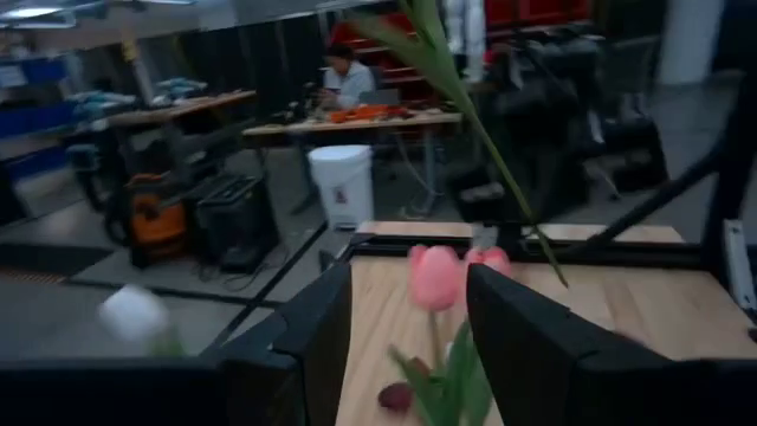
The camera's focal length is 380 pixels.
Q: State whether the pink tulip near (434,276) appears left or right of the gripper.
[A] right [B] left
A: A
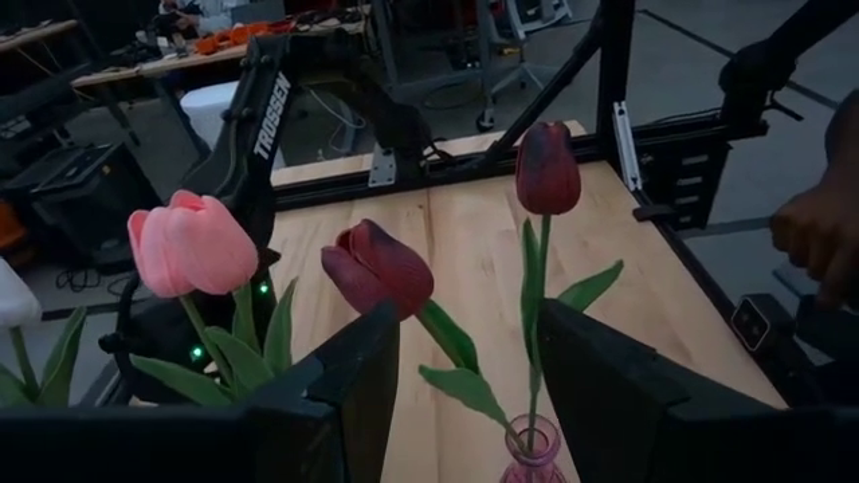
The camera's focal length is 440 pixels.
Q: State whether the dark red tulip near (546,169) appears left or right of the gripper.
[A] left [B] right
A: B
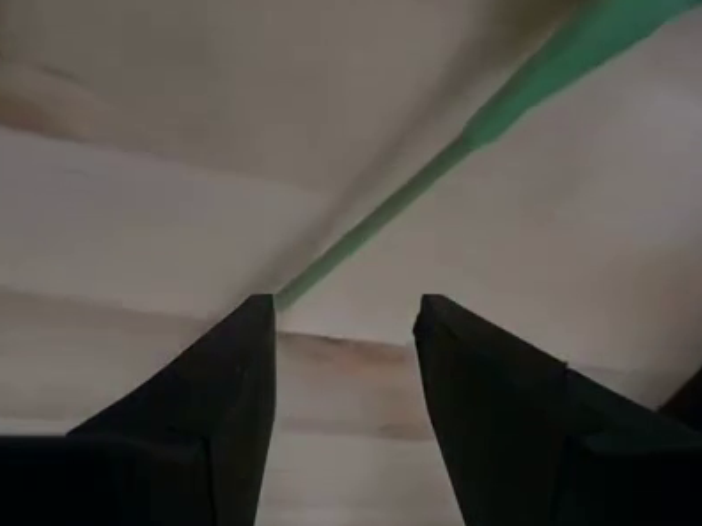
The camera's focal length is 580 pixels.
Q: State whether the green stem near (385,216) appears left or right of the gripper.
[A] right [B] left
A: A
